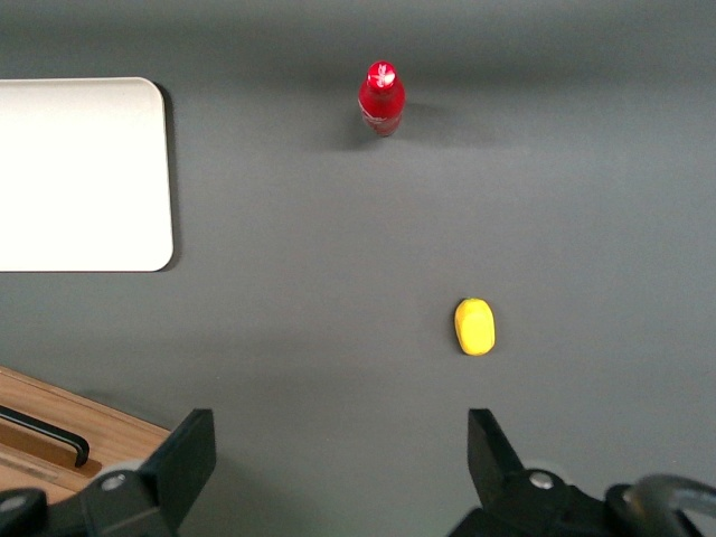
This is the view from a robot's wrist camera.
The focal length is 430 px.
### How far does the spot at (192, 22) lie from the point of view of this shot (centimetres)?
57.3cm

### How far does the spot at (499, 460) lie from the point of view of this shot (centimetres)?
10.6cm

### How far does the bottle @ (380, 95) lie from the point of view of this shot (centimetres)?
42.2cm

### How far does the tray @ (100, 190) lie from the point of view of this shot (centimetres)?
60.8cm

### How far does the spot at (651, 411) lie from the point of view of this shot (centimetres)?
62.7cm

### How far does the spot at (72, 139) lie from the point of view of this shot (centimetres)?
59.9cm

